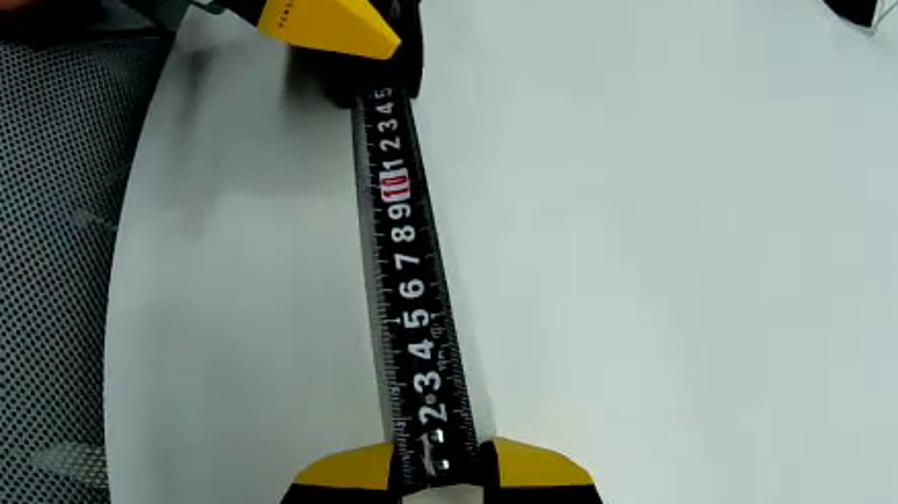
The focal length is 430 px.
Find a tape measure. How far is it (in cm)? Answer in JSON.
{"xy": [419, 353], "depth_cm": 11.6}
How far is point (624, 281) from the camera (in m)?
0.148
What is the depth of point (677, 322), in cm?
14.0
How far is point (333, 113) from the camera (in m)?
0.187
